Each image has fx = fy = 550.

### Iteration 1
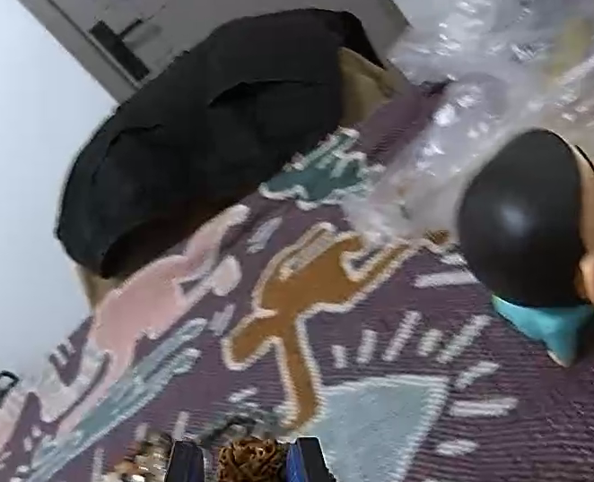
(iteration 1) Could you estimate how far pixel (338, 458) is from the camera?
about 24.1 cm
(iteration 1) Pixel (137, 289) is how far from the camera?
about 54.4 cm

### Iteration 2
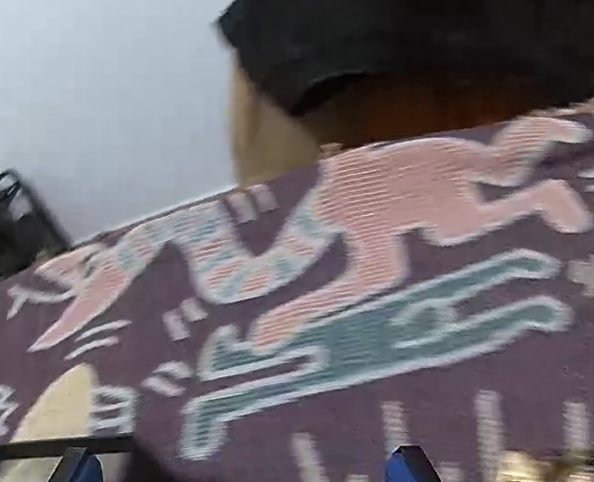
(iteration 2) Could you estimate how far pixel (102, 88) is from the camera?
about 159.0 cm
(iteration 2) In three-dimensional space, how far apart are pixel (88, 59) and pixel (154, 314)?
about 139.4 cm
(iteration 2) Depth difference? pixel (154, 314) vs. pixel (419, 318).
about 8.2 cm
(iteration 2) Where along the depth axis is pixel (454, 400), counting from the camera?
about 25.8 cm
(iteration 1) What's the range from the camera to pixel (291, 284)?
about 39.5 cm
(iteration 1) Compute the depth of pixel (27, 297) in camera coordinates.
about 179.9 cm
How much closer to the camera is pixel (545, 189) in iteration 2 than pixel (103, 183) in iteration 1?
36.5 cm
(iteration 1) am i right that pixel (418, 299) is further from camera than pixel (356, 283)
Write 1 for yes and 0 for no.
0
